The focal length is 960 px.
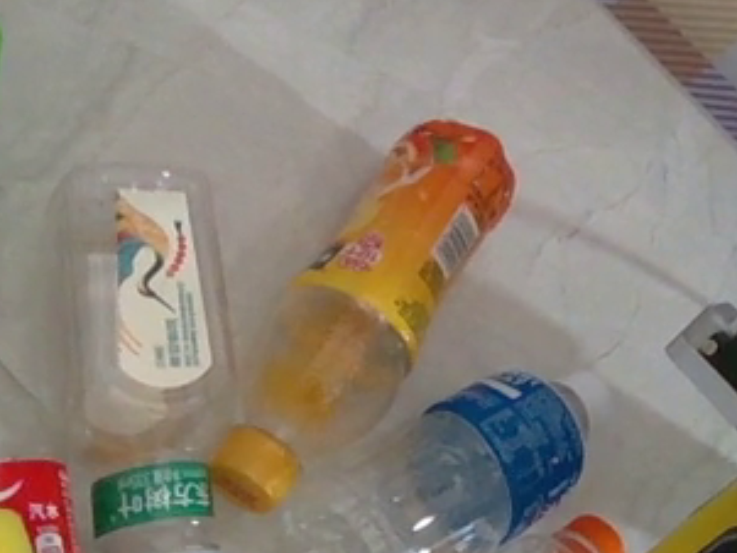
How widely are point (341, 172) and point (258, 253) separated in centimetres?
6.9

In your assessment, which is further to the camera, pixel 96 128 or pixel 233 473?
pixel 96 128

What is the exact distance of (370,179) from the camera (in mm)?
500

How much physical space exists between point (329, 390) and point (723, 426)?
253 millimetres

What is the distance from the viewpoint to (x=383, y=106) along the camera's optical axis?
526 millimetres

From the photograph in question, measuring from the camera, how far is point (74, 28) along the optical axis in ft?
1.519

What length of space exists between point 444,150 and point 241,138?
3.99 inches

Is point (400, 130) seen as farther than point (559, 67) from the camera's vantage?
No

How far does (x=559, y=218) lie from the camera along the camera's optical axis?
54.9 centimetres

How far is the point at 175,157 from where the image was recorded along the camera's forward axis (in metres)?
0.457

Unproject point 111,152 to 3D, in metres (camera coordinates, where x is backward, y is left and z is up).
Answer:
(-0.444, 0.113, 0.056)

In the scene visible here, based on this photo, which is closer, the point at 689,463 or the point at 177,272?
the point at 177,272

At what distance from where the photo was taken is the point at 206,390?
355 mm

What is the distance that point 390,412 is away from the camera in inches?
17.61

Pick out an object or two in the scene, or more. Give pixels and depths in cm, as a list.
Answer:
- orange juice bottle (378,267): 40.4 cm

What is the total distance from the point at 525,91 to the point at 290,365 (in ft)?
0.848

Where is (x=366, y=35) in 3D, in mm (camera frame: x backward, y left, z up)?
(-543, 1, 137)

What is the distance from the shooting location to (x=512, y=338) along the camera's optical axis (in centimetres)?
49.5
